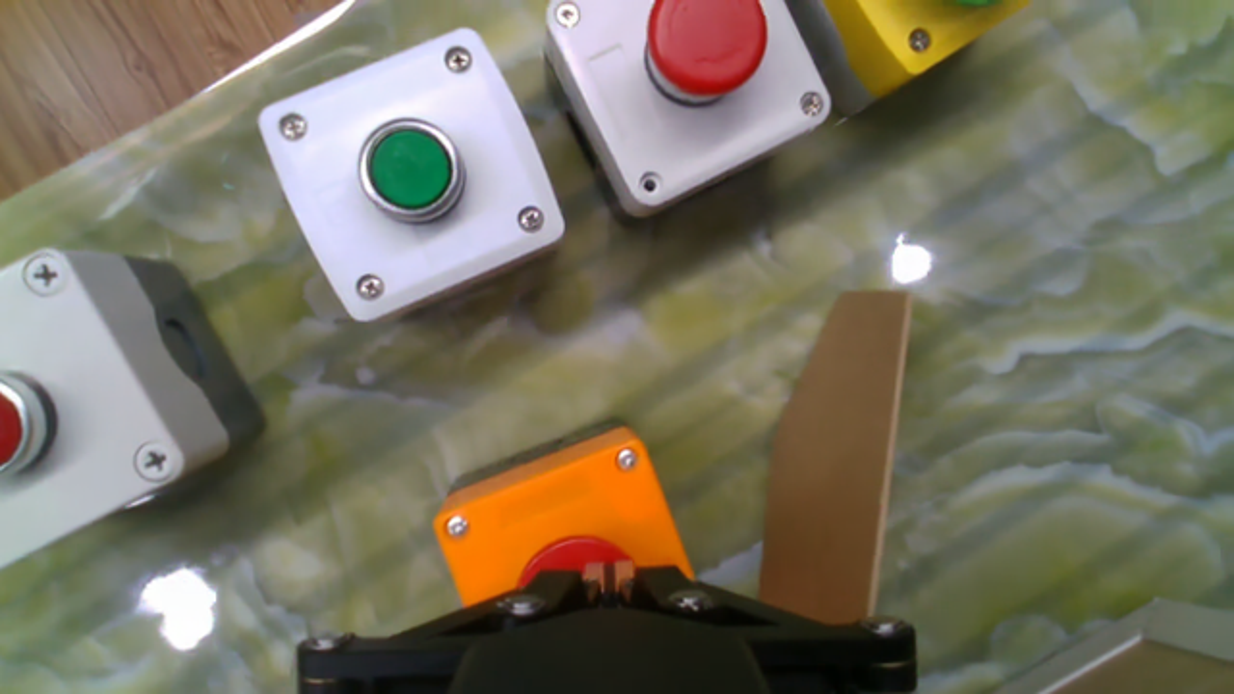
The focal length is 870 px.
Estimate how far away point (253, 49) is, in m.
1.154
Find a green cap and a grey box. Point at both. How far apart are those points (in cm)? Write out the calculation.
Green cap: at (411, 172), depth ≈ 24.9 cm
Grey box: at (87, 394), depth ≈ 24.5 cm
Gap in the image plane ≈ 11.0 cm
Depth gap = 24.9 - 24.5 = 0.4 cm
Straight-line distance = sqrt(gap in the image plane^2 + depth gap^2) = sqrt(11.0^2 + 0.4^2) = 11.0 cm
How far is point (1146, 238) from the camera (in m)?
0.363
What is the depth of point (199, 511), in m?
0.329
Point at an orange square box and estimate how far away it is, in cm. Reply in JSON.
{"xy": [556, 511], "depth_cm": 27.9}
